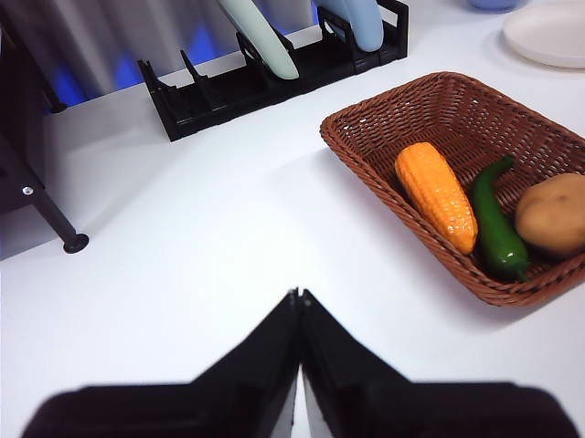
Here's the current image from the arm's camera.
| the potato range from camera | 33.0 centimetres. |
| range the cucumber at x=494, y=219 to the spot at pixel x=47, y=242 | 48.9 centimetres. |
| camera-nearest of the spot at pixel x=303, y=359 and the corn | The spot at pixel x=303, y=359. |
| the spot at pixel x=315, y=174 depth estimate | 51.5 centimetres. |
